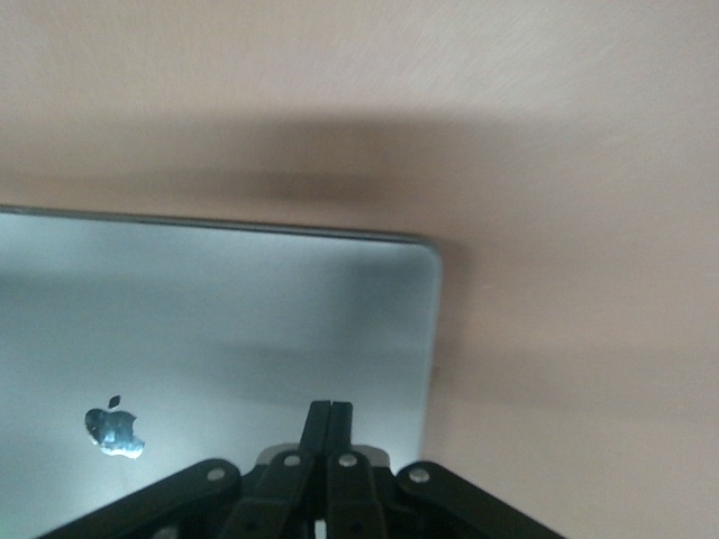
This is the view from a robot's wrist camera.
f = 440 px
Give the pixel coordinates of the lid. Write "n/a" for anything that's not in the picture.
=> (226, 327)
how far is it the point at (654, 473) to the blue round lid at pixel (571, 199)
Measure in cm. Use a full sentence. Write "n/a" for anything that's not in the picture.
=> n/a
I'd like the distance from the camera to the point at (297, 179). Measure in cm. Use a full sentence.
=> From where the picture was taken, the point at (297, 179) is about 17.1cm away.
